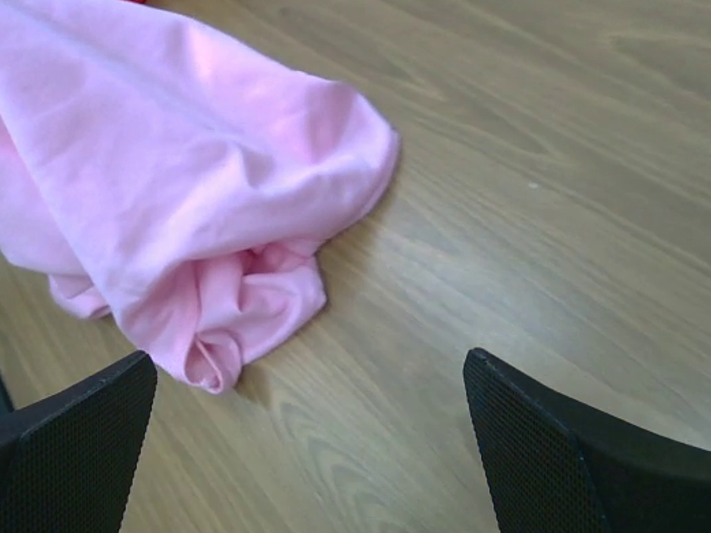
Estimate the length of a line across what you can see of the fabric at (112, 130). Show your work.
Actual span ~ 17.1 cm
Edges: (49, 279), (163, 11)
Apparent span = sqrt((163 - 49)**2 + (279 - 11)**2) = 291 px
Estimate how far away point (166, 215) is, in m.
0.284
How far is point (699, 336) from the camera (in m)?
0.234
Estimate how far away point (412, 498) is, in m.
0.272
